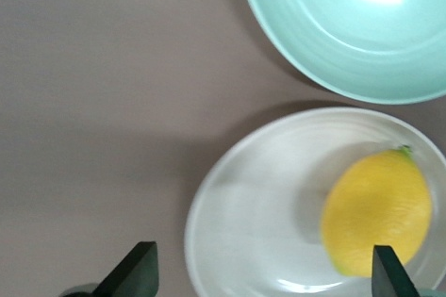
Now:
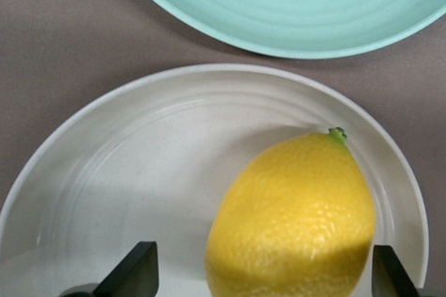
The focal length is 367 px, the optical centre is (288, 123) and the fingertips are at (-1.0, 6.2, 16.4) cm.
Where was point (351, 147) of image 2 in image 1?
[414, 158]
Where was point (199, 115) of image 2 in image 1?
[311, 135]
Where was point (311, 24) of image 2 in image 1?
[393, 78]
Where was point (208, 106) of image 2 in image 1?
[318, 129]
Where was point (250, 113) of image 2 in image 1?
[344, 133]
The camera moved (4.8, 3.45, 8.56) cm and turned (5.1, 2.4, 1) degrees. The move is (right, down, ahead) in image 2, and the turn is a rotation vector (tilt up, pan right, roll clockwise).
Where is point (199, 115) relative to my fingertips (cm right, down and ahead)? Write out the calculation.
Same point in image 1: (311, 135)
Lens distortion: small
Without the rotation = (311, 135) rotated by (-5.1, -2.4, -1) degrees = (296, 168)
Disparity in x = 296 - 199 = 97 px
Pixels from centre = 296 - 288 = 8 px
Depth = (focal length · move right - pixels from centre · move ahead) / disparity = (367 · 4.8 - 8 · 8.56) / 97 = (1761.6 - 68.48) / 97 = 1693.12 / 97 = 17.5 cm
Right of the camera = (x - centre x) · depth / focal length = (199 - 288) · 17.5 / 367 = -4.2 cm
Down from the camera = (y - centre y) · depth / focal length = (115 - 123) · 17.5 / 367 = -0.4 cm
Offset = (right, down, depth) - fingertips = (-4.2, -0.4, 17.5) - (-1.0, 6.2, 16.4) = (-3.2, -6.6, 1.1) cm
Between the fingers? no
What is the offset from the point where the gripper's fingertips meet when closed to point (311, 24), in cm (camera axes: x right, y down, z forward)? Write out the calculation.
Same point in image 1: (393, 78)
Lens distortion: small
Without the rotation = (393, 78) rotated by (-5.1, -2.4, -1) degrees = (375, 110)
Disparity in y = 110 - 24 = 86 px
Pixels from centre = 110 - 123 = -13 px
Depth = (focal length · move down - pixels from centre · move ahead) / disparity = (367 · 3.45 - (-13) · 8.56) / 86 = (1266.15 - (-111.28)) / 86 = 1377.43 / 86 = 16.0 cm
Right of the camera = (x - centre x) · depth / focal length = (311 - 288) · 16.0 / 367 = 1.0 cm
Down from the camera = (y - centre y) · depth / focal length = (24 - 123) · 16.0 / 367 = -4.3 cm
Offset = (right, down, depth) - fingertips = (1.0, -4.3, 16.0) - (-1.0, 6.2, 16.4) = (2.0, -10.5, -0.4) cm
Between the fingers? no
